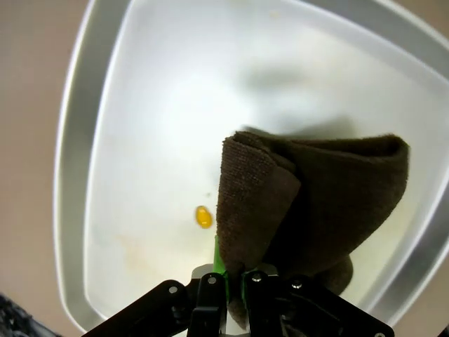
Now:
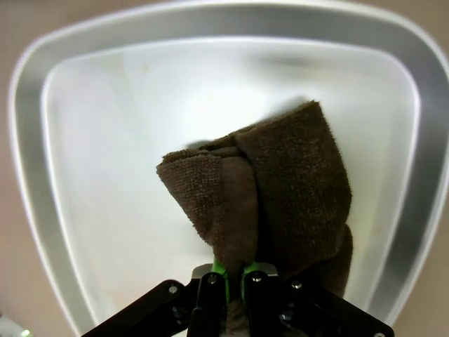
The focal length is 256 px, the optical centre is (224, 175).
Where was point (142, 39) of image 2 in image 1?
out of view
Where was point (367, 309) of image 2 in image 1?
[381, 296]
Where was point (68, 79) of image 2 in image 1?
out of view
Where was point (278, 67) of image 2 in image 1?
[389, 64]
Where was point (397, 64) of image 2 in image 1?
out of view
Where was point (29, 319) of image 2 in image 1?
out of view
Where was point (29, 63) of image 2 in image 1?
out of view
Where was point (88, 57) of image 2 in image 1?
out of view
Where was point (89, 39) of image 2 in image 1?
out of view
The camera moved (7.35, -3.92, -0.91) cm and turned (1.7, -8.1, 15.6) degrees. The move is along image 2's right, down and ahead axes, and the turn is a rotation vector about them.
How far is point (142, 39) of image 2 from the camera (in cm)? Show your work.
In image 1: out of view, so can't triangulate
Depth ≈ 13.3 cm
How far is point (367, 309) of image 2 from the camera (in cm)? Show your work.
In image 1: (381, 296)
Lens distortion: too large to triangulate
Depth ≈ 16.2 cm
